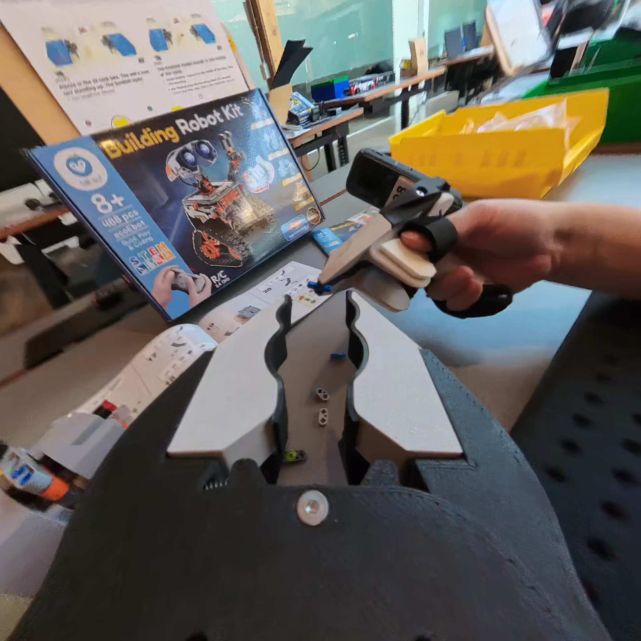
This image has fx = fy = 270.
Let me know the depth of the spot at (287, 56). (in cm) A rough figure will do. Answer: 147 centimeters
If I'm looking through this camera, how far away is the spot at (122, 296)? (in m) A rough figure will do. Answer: 0.50 meters
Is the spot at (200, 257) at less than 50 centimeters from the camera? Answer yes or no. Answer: Yes
